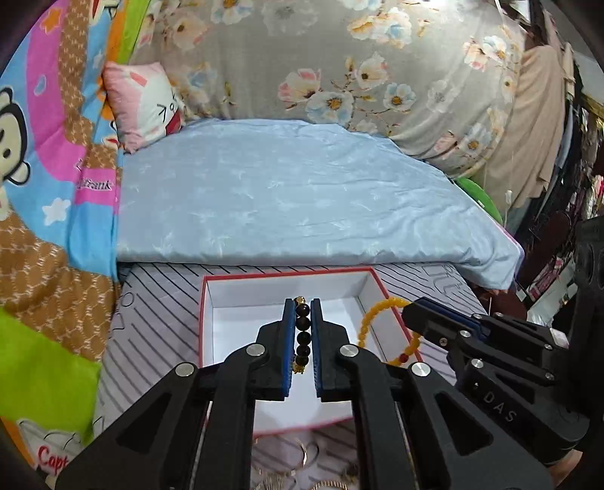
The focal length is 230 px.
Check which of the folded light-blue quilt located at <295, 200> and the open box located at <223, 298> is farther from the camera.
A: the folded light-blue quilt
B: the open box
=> A
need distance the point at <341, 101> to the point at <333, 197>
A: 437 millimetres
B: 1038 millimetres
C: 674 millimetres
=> C
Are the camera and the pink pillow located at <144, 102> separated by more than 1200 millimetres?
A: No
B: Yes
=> A
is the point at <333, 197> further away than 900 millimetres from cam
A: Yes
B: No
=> B
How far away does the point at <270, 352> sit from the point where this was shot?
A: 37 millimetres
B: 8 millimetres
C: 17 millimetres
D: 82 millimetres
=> D
